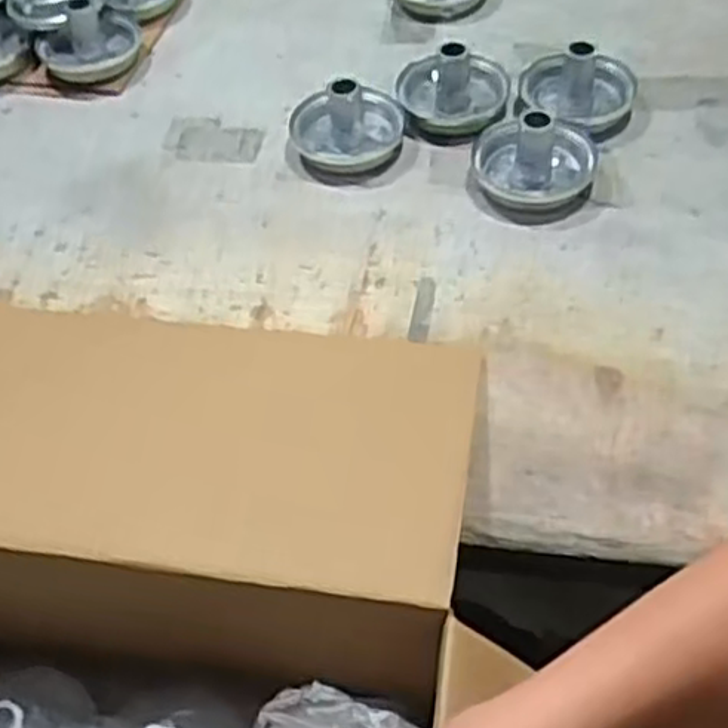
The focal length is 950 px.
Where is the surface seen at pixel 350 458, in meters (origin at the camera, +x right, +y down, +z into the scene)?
(-0.010, 0.074, 0.737)

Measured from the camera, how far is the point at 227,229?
0.753 meters

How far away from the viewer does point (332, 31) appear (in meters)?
0.942

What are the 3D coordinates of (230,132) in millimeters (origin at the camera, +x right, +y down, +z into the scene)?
(-119, -205, 840)

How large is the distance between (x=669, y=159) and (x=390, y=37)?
1.027ft

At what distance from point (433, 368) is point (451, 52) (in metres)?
0.302

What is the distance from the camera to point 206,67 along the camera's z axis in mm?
913

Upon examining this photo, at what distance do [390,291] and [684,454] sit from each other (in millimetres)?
235

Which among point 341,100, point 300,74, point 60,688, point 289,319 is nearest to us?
point 60,688

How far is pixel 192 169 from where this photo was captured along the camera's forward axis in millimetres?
803

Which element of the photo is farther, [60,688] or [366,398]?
[366,398]

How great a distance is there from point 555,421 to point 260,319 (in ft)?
0.724

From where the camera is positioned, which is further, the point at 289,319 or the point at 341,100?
the point at 341,100

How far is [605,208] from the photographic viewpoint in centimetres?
74.4

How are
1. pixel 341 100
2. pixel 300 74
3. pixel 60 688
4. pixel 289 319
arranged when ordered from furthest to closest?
pixel 300 74 → pixel 341 100 → pixel 289 319 → pixel 60 688

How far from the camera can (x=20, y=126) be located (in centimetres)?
86.3

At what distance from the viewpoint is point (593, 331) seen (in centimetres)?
66.2

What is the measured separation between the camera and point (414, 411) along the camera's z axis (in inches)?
27.79

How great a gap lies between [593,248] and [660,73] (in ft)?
0.825

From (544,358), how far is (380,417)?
135 mm

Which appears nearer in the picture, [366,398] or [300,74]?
[366,398]

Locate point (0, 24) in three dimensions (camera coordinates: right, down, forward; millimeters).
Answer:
(-361, -338, 939)

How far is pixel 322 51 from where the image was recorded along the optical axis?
2.980 feet
